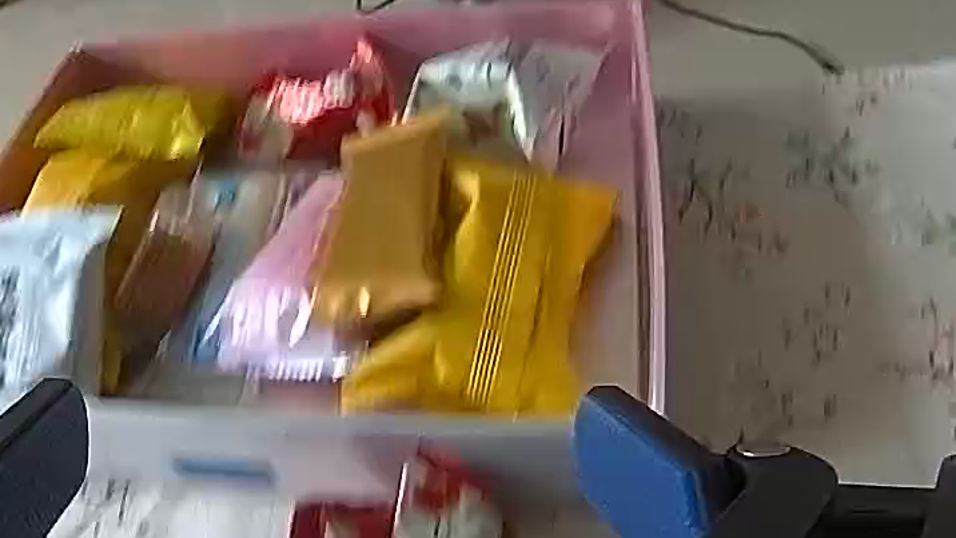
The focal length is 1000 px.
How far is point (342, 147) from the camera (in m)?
0.352
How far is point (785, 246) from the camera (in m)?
0.321
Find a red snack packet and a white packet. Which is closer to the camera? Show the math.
Red snack packet: at (298, 114), depth ≈ 38.8 cm
White packet: at (31, 270), depth ≈ 31.4 cm
Depths: 31.4 < 38.8
Closer to the camera: white packet
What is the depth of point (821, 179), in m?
0.339
